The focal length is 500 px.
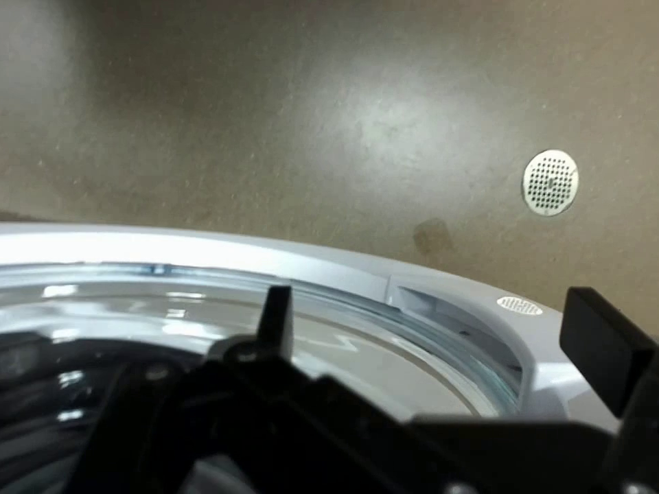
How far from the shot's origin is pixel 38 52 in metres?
0.775

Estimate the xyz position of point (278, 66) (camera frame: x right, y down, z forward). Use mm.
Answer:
(-87, -306, 858)

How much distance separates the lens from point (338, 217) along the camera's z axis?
926mm

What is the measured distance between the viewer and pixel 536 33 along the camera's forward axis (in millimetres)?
961

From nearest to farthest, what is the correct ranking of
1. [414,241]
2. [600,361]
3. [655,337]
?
1. [600,361]
2. [414,241]
3. [655,337]

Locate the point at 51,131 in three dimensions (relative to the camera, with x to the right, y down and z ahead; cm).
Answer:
(-43.7, -18.2, 79.7)

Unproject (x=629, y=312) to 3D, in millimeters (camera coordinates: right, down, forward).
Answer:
(681, 149, 1140)

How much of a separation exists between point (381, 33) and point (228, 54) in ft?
0.884

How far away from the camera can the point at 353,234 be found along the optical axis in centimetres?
93.8

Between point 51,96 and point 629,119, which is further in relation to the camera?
point 629,119

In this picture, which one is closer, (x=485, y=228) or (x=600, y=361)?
(x=600, y=361)

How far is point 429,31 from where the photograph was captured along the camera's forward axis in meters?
0.910

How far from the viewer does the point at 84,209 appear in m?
0.827

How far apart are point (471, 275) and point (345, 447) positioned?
0.977 m

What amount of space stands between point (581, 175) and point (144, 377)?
1.104 meters

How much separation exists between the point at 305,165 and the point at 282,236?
13.3cm

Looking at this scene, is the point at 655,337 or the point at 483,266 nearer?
the point at 483,266

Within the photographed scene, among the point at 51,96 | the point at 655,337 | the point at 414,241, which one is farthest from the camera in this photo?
the point at 655,337

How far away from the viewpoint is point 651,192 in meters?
1.097

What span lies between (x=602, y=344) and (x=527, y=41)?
97.1cm

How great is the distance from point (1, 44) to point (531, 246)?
3.281ft

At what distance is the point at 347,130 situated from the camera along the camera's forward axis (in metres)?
0.902

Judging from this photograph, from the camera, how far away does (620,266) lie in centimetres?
110.9
